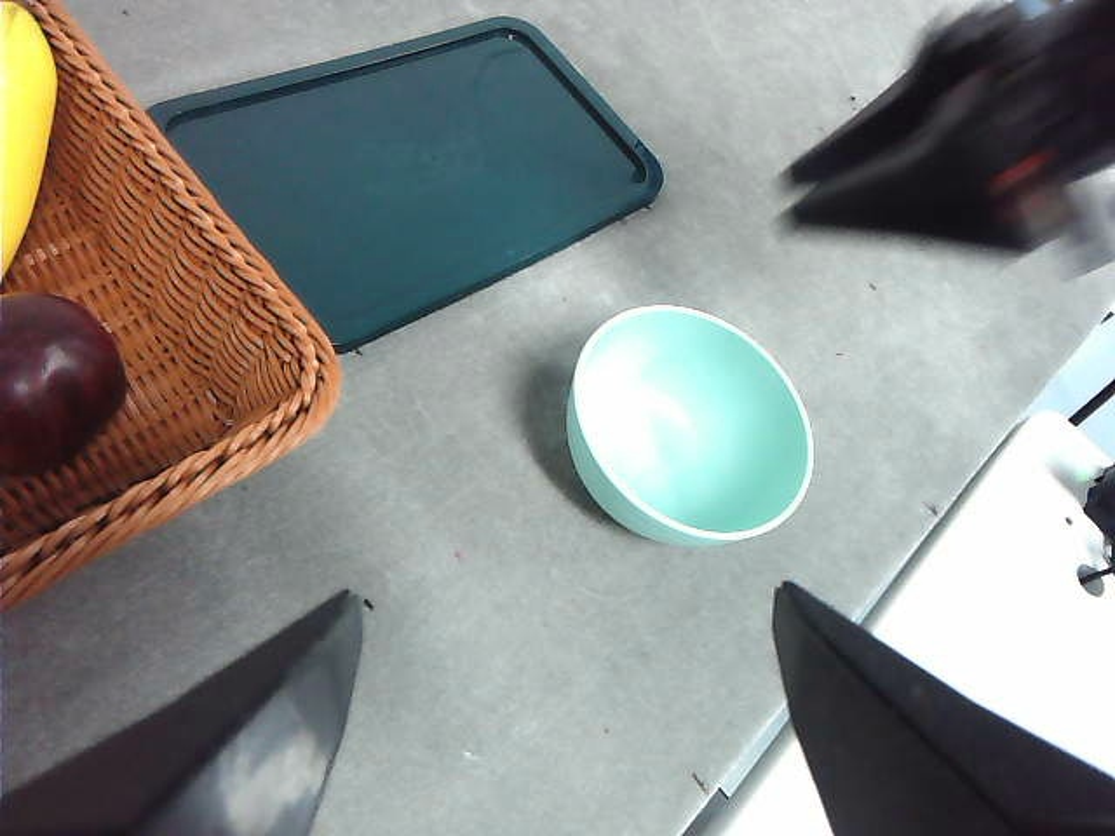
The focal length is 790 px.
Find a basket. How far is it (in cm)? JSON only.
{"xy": [234, 373], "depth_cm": 32.6}
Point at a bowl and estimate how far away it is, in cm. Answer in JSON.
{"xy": [687, 422], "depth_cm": 43.1}
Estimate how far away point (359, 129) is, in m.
0.44
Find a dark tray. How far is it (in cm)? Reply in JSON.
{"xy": [405, 175], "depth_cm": 43.7}
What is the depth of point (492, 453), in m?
0.38
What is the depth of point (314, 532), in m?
0.33
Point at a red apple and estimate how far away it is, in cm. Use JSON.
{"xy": [63, 384], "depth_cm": 26.6}
